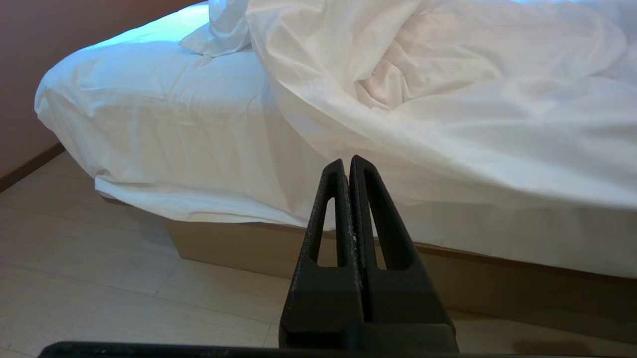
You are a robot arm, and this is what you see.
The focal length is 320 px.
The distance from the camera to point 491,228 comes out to 0.512 meters.
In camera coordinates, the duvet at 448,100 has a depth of 0.438 meters.
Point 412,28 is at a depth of 0.568 meters.
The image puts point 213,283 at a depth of 0.891 meters.
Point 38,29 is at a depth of 1.312 meters.
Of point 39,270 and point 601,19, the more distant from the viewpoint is point 39,270.
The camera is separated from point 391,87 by 0.448 meters.
